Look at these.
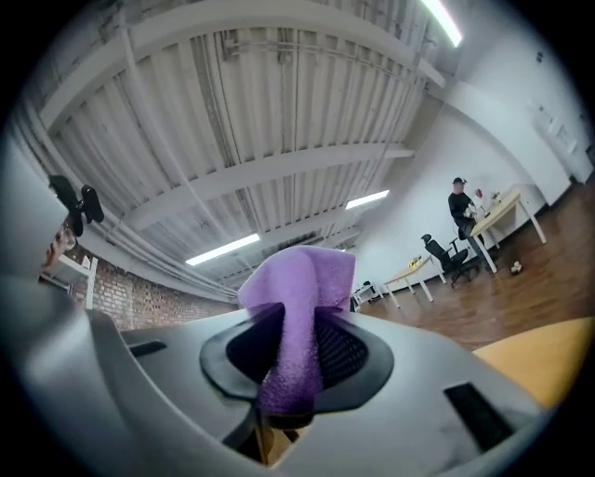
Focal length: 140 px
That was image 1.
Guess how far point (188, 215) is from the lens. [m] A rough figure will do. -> Around 1.8 m.
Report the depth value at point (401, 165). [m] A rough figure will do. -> Around 2.6 m.
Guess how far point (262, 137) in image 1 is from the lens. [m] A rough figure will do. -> Around 1.4 m.
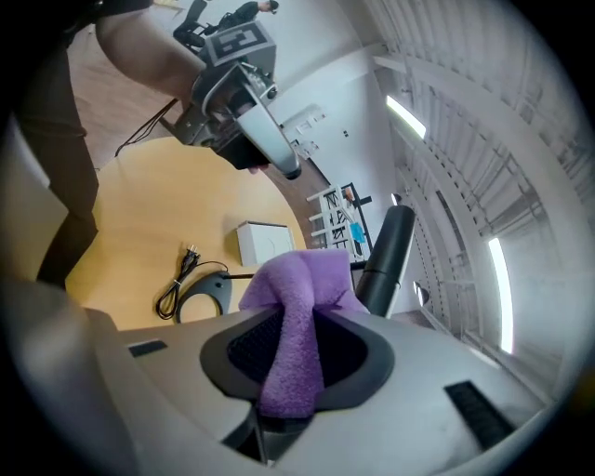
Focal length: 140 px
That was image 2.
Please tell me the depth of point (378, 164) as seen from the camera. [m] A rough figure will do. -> Around 3.9 m.
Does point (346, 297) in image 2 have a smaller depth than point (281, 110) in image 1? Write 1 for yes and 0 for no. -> 1
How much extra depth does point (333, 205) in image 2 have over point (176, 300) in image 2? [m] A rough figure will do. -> Around 3.5 m.
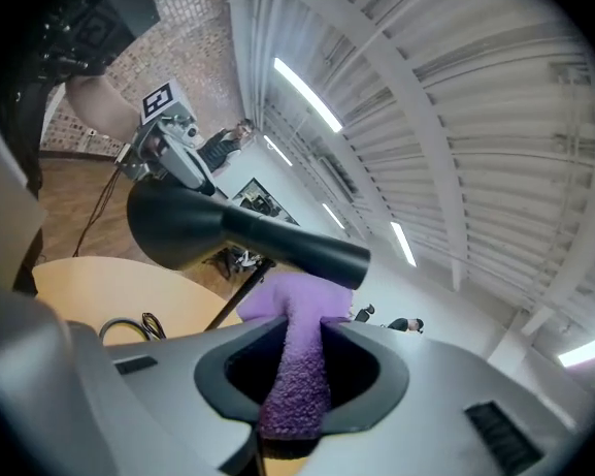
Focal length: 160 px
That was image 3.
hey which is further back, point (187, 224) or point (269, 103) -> Point (269, 103).
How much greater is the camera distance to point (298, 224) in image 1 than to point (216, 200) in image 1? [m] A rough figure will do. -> Around 1.3 m.
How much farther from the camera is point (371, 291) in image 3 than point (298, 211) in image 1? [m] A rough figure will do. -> 0.7 m.
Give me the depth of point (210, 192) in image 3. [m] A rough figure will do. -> Around 0.2 m.
